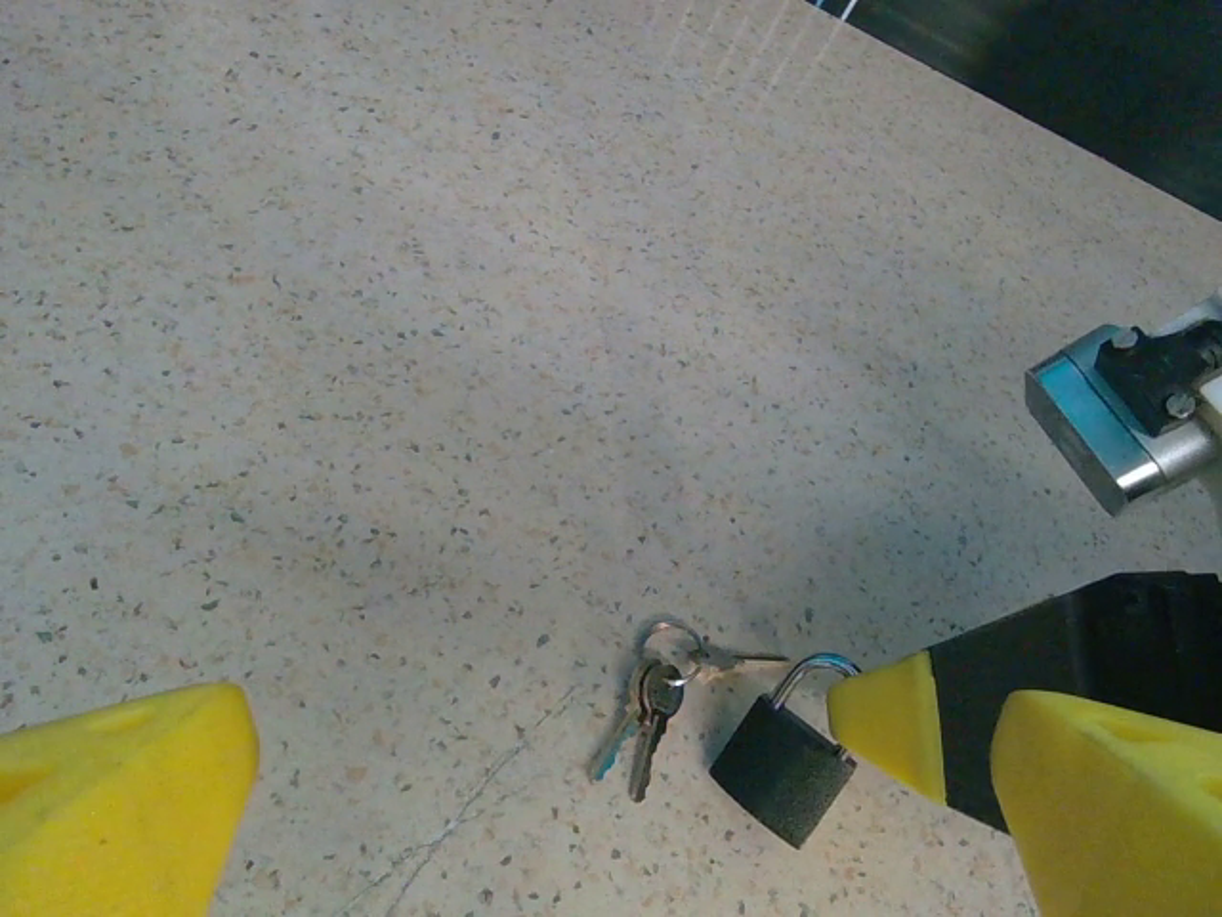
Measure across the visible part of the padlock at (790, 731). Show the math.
Real size ≈ 3.6 cm
Opposite edges: (753, 705), (851, 775)
Apparent size = √((851 - 753)² + (775 - 705)²) = 120 px
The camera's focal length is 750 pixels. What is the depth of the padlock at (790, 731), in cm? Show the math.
Depth = focal length × real size / apparent size = 750 × 3.6 / 120 = 22.5 cm
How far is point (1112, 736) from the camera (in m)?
0.077
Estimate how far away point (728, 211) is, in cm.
34.6
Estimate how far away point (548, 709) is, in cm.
21.5
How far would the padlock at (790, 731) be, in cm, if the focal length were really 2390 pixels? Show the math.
Depth = focal length × real size / apparent size = 2390 × 3.6 / 120 = 71.7 cm
